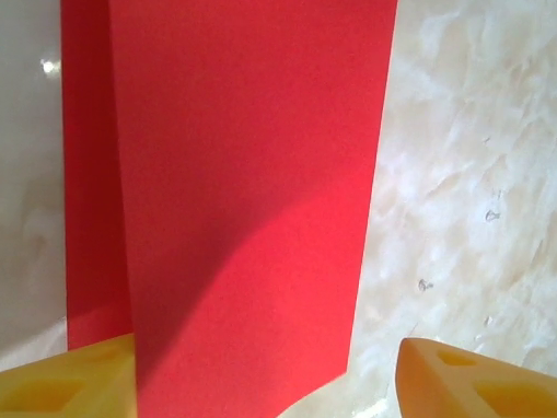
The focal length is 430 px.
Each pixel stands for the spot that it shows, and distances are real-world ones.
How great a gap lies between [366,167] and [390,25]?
46 mm

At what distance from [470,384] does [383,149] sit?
0.095 m

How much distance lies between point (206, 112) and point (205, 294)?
5.0 centimetres

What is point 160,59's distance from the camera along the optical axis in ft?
0.314

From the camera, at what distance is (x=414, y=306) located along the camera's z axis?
0.194 metres

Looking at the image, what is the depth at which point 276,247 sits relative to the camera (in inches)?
5.24

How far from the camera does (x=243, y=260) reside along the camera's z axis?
126 millimetres

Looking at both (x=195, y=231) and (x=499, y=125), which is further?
(x=499, y=125)

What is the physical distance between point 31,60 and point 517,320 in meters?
0.294

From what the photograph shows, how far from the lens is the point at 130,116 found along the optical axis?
0.096 m

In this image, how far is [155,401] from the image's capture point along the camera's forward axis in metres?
0.123

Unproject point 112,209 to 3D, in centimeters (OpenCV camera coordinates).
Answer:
(-3.9, 0.0, 10.1)

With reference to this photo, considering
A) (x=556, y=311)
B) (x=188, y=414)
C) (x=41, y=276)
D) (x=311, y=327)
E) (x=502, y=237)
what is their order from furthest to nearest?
(x=556, y=311) > (x=502, y=237) > (x=311, y=327) > (x=188, y=414) > (x=41, y=276)

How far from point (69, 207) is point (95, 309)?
0.089 ft

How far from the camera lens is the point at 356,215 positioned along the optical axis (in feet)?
0.498

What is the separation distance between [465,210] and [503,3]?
8.7 centimetres

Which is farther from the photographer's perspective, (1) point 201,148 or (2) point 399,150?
(2) point 399,150

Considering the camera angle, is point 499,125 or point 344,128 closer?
point 344,128

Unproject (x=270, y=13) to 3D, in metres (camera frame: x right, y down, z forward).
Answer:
(-0.002, -0.050, 0.108)

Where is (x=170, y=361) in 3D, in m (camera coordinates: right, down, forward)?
(-0.030, 0.043, 0.121)

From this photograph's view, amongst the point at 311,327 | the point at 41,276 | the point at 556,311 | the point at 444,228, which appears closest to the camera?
the point at 41,276

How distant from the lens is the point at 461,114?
0.566 feet

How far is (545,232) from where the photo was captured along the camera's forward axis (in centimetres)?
25.8
